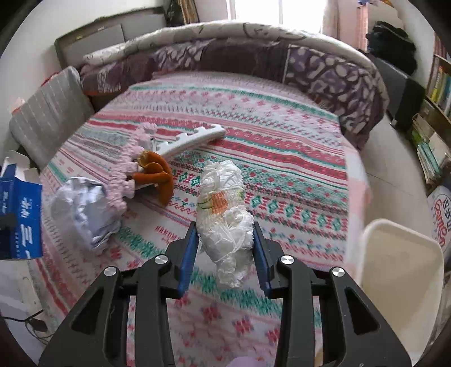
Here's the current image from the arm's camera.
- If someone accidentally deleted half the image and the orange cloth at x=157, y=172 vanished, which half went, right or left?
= left
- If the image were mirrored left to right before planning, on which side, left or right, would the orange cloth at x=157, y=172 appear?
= right
